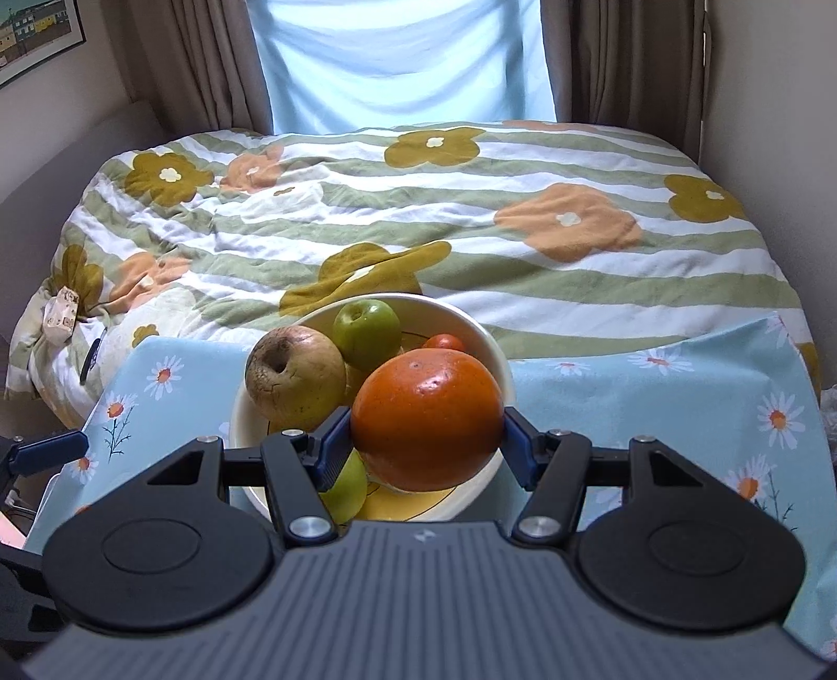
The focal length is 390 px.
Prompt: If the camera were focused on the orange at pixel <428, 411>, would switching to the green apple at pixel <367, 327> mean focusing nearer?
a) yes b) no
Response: b

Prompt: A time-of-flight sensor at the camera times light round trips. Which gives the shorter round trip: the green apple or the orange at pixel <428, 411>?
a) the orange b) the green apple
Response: a

